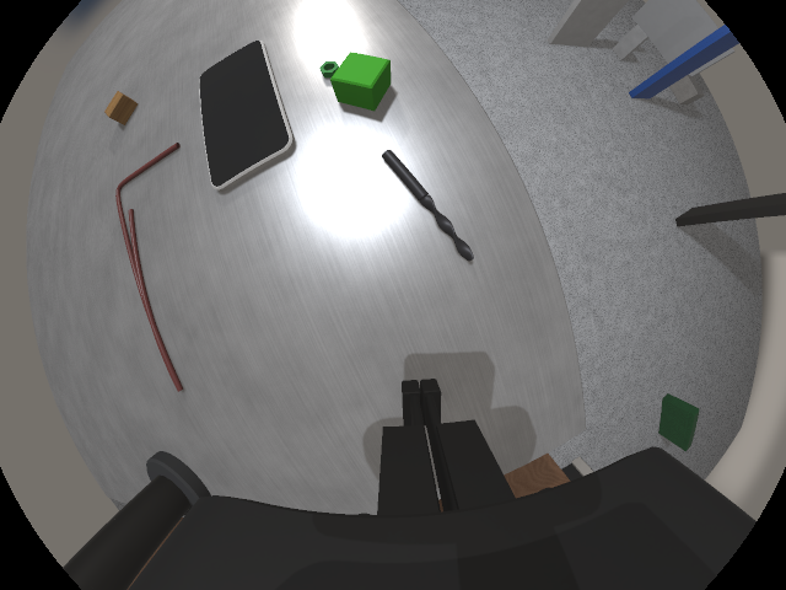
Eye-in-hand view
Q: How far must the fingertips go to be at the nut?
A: 22.8 cm.
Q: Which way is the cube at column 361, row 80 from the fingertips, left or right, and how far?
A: 3.2 cm left.
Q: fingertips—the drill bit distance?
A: 10.7 cm.
